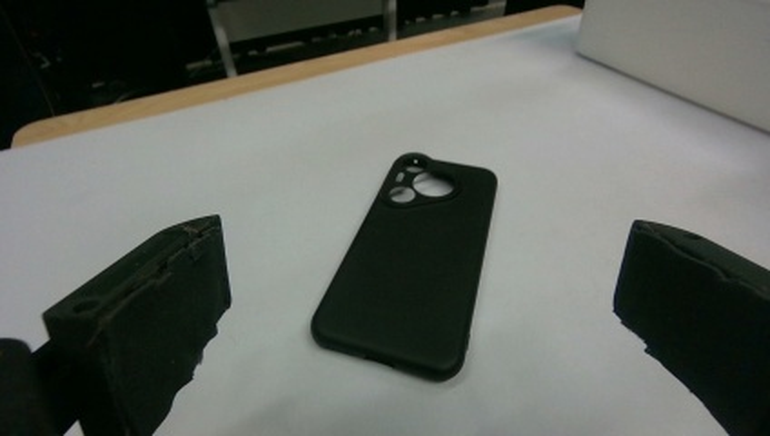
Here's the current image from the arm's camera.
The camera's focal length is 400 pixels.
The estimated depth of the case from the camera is 0.22 m.
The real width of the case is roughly 0.08 m.
